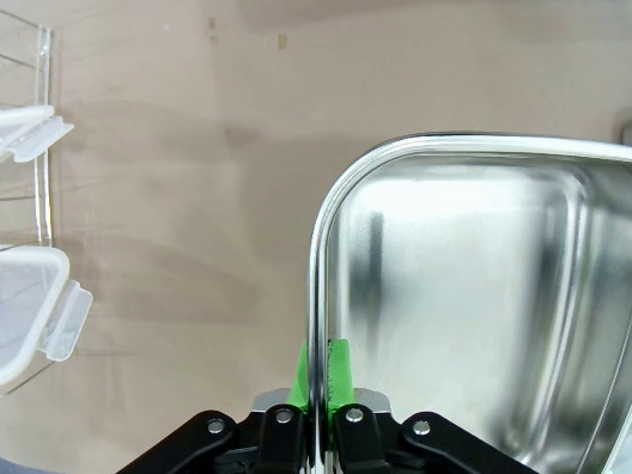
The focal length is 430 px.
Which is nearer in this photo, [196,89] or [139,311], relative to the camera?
[196,89]

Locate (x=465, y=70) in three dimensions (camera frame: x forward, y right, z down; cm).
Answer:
(32.9, 12.4, -13.9)

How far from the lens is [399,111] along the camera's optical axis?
1.088 feet

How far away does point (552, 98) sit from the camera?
13.23 inches

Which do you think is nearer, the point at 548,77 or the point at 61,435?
the point at 548,77

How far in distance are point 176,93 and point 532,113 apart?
0.300 meters

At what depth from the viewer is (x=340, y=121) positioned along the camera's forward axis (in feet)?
1.084

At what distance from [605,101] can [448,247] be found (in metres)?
0.284

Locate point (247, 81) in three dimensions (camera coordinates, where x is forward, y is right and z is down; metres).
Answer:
(0.322, -0.053, -0.121)

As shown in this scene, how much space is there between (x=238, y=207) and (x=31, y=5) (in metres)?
0.281

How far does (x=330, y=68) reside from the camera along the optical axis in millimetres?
324

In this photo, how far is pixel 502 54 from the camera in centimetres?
32.8

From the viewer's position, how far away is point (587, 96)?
0.337 m

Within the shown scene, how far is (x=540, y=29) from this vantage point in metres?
0.325

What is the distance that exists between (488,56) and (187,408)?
0.410m

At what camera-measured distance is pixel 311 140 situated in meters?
0.332

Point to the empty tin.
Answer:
(488, 304)

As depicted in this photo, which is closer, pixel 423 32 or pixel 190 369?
pixel 423 32
